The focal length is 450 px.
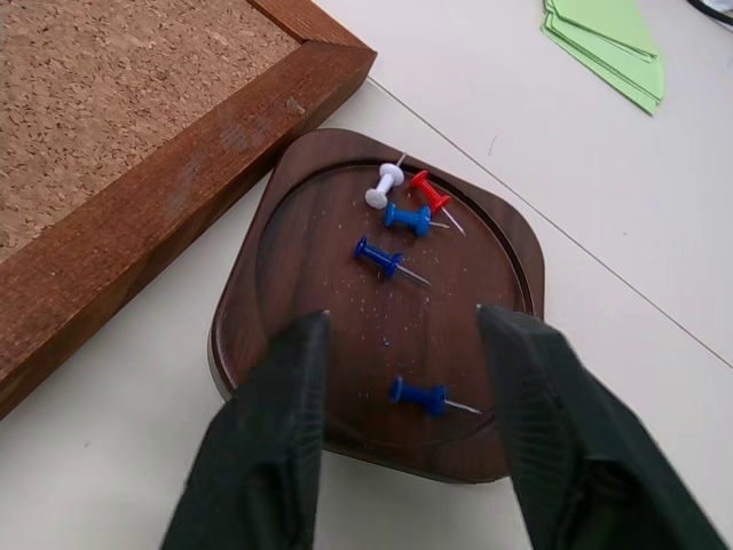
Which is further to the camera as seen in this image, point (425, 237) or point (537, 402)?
point (425, 237)

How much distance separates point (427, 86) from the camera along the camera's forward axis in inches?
7.40

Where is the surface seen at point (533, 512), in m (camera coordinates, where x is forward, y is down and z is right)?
(0.070, 0.037, 0.027)

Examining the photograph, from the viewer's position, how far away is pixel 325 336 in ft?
0.297

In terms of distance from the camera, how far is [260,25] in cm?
15.3

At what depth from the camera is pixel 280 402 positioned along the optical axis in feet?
0.217

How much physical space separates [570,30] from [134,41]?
234 millimetres

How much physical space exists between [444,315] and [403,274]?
0.058 ft

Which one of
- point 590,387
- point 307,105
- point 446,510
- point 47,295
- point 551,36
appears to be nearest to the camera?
point 590,387

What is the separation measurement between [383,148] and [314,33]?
0.164 feet

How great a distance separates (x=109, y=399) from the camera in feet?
0.322

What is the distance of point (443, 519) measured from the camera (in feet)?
0.372

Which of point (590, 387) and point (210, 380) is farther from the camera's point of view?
point (210, 380)

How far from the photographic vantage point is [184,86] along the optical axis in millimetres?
132

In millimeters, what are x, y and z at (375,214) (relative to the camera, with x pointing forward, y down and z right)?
(141, -19, 4)

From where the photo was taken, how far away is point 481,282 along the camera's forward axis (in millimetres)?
147

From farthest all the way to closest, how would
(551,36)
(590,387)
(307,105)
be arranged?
1. (551,36)
2. (307,105)
3. (590,387)

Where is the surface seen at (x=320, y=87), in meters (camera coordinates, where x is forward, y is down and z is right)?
(0.148, -0.062, -0.014)

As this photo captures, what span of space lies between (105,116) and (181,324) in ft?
0.197

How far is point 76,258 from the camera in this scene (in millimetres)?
98

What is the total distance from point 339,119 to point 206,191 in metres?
0.064

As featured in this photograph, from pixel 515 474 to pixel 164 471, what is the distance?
7.3 centimetres

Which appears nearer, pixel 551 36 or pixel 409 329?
pixel 409 329
